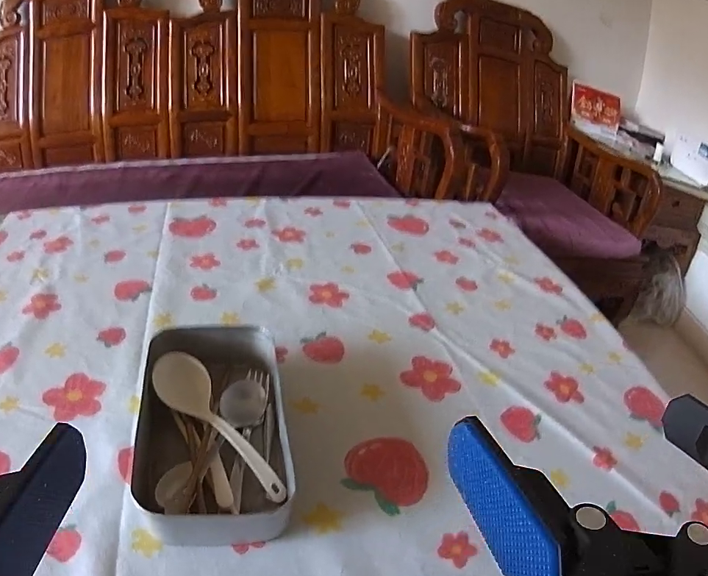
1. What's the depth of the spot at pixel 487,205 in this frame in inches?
Roughly 38.6 inches.
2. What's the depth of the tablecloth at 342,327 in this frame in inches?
Roughly 21.7 inches.
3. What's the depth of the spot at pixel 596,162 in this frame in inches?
Roughly 58.3 inches.
